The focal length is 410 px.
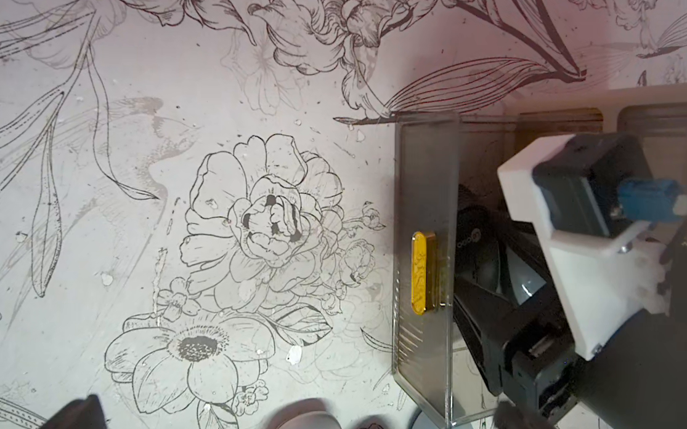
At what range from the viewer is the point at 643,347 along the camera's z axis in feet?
0.68

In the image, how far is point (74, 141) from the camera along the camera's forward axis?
192mm

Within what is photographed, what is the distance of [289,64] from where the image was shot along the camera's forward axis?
248 mm

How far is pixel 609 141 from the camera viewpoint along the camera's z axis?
0.19 m

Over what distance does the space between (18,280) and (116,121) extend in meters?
0.09

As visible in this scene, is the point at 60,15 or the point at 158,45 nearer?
the point at 60,15

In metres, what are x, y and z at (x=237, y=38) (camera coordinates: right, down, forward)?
(-0.062, -0.095, 0.228)

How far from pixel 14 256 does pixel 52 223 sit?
0.02 metres

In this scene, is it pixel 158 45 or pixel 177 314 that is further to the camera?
pixel 177 314

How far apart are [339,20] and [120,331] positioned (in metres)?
0.22

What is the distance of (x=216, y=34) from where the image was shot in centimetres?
22.2

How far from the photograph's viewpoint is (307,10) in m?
0.25

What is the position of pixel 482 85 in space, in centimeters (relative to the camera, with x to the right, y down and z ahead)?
(10.8, -9.7, 33.7)

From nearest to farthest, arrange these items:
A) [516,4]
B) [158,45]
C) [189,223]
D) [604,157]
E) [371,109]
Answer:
[604,157] → [158,45] → [189,223] → [371,109] → [516,4]

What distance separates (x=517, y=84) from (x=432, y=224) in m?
0.16

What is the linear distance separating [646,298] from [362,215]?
0.16 meters

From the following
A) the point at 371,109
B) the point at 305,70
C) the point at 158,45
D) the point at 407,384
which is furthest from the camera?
the point at 407,384

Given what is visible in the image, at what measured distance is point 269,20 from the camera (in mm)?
237

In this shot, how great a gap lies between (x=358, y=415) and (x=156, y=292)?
0.18 meters

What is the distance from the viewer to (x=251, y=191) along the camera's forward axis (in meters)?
0.25

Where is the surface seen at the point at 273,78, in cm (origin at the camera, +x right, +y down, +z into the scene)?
(-4.3, -7.7, 24.3)

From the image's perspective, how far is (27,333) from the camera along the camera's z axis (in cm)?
19.4
